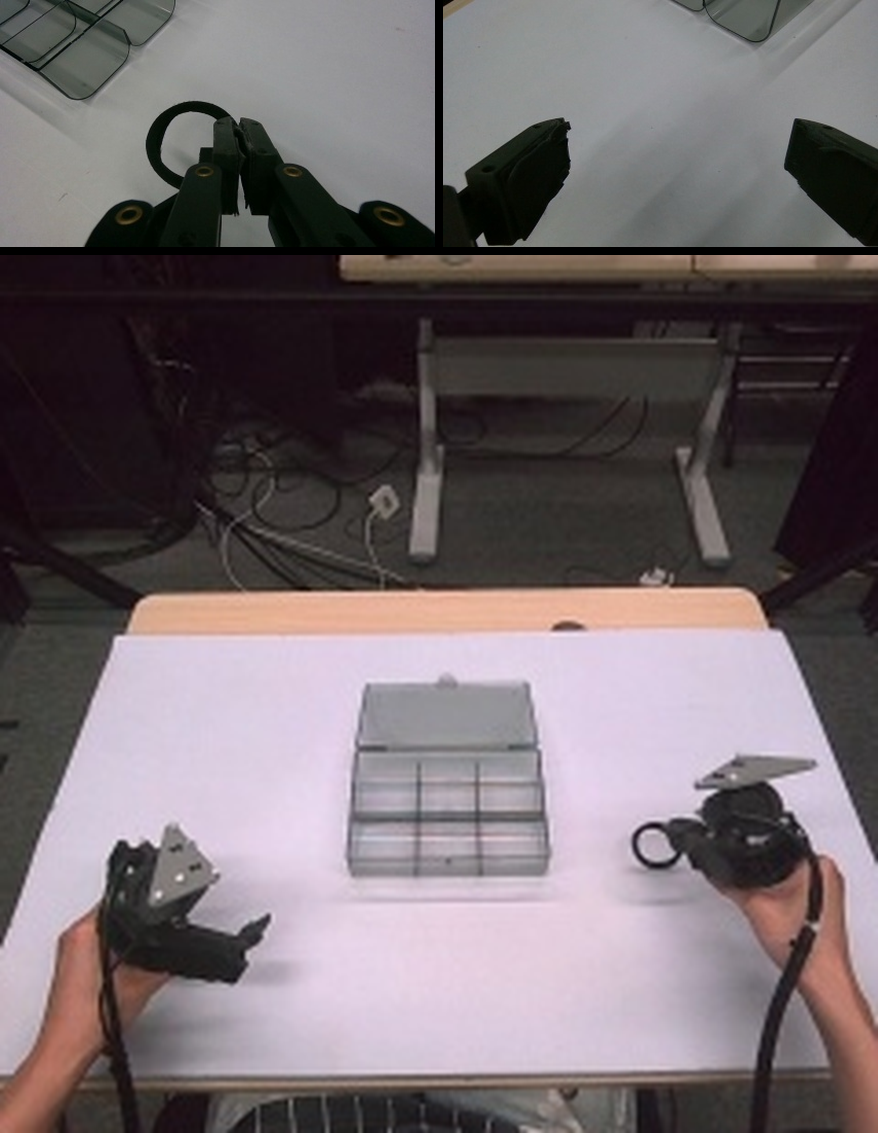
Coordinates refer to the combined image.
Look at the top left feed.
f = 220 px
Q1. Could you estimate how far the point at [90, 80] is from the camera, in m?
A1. It's roughly 0.175 metres from the lens.

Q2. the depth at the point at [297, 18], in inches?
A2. I'd estimate 8.0 inches.

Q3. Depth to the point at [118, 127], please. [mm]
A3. Estimated at 159 millimetres.

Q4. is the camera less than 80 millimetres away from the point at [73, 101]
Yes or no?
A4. no

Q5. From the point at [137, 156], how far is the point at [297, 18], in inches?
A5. Roughly 7.2 inches.

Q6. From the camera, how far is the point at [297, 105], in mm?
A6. It's 168 millimetres away.

